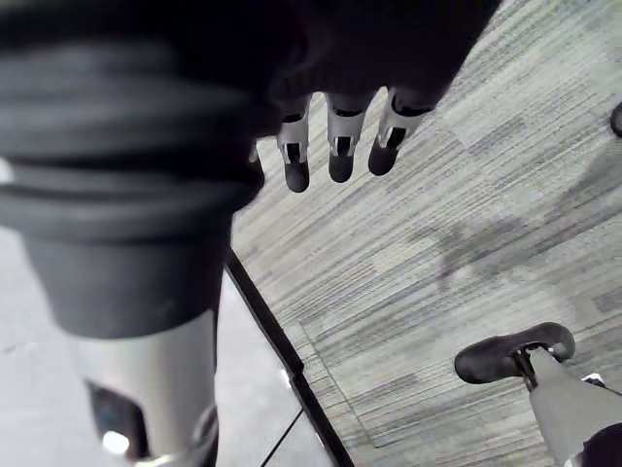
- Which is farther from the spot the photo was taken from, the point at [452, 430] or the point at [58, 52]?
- The point at [452, 430]
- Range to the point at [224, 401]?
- 53.1 cm
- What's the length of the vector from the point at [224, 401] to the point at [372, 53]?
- 58.9 cm
